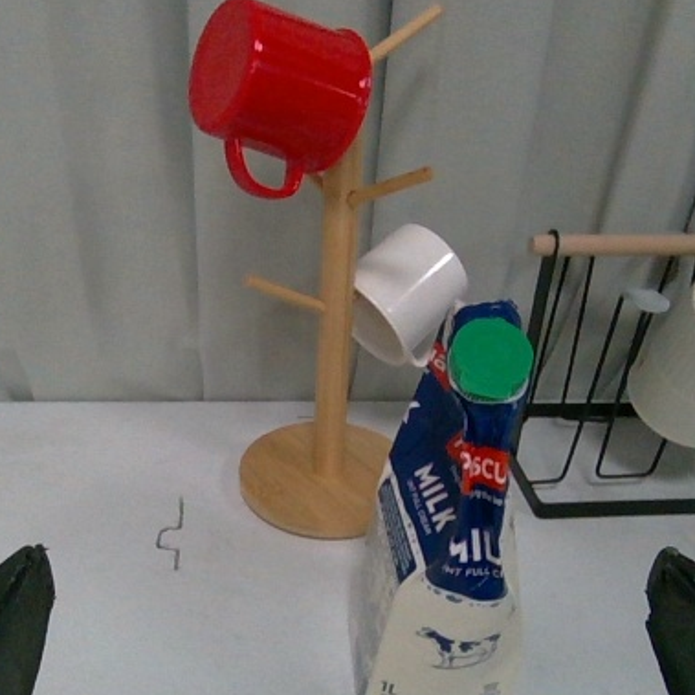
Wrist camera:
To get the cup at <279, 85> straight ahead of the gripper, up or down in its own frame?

Up

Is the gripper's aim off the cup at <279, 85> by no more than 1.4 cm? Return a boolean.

False

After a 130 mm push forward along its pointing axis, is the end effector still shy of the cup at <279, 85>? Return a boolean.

True

